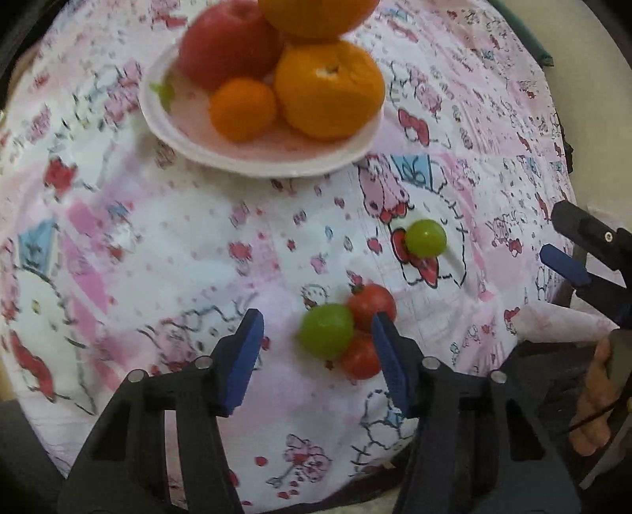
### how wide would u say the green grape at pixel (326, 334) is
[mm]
Just about 30 mm.

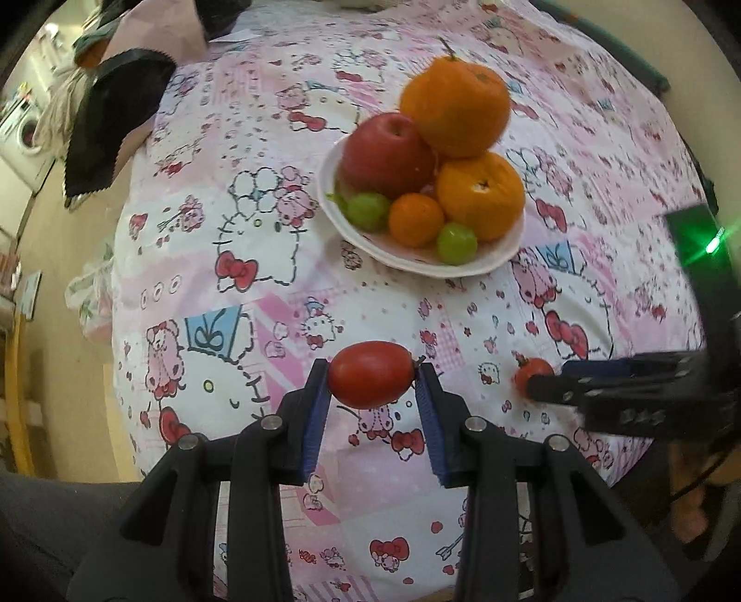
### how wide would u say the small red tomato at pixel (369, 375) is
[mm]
Just about 34 mm.

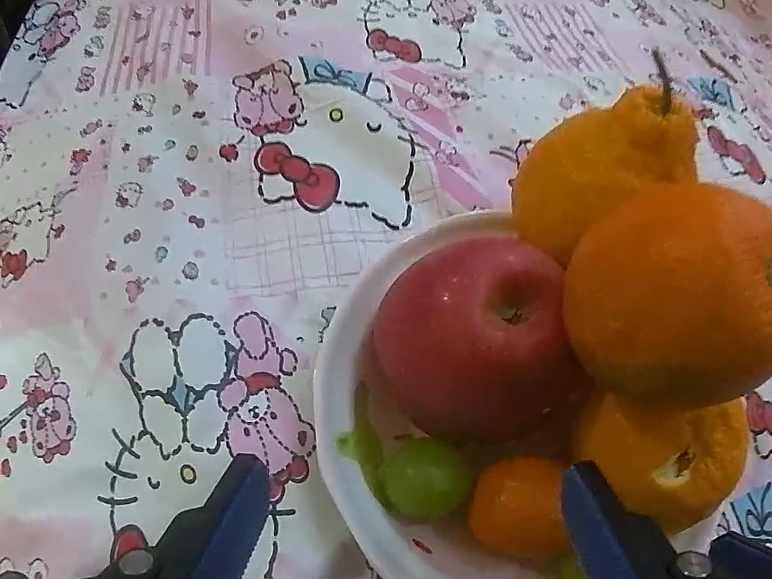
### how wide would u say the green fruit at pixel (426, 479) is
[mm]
Just about 33 mm.

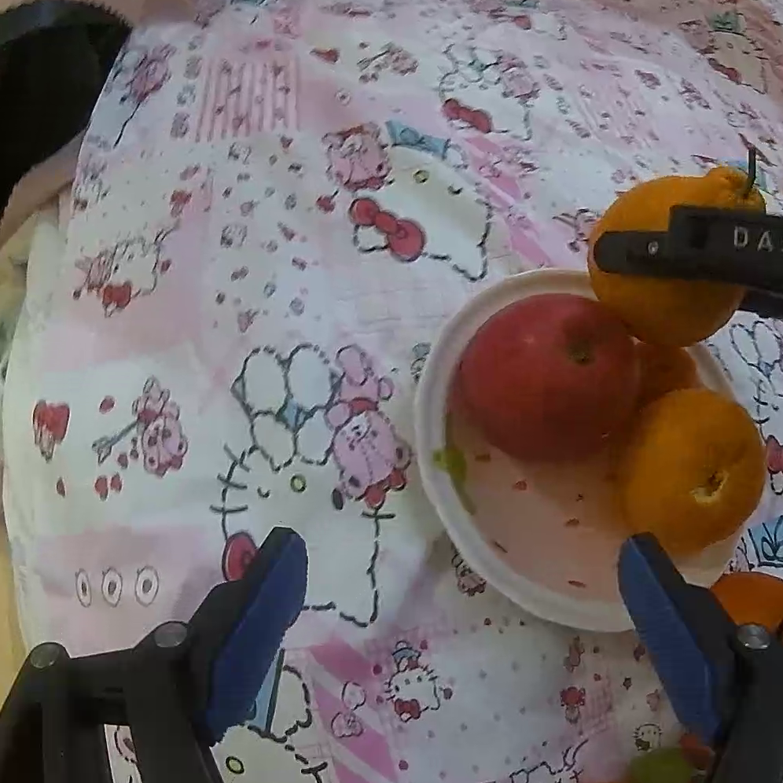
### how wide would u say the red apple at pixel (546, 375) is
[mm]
Just about 81 mm.

